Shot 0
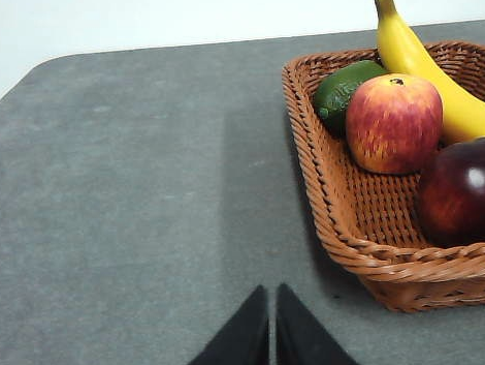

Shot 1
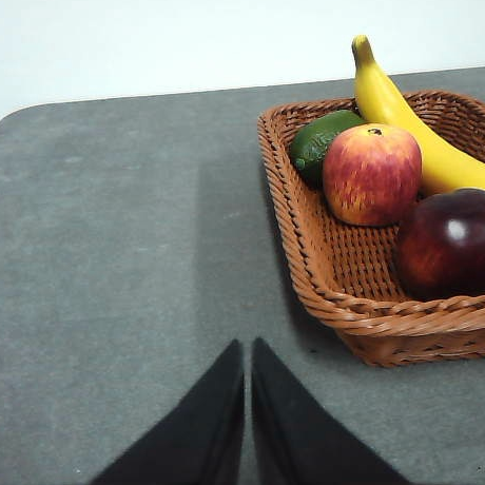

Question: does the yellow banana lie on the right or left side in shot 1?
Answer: right

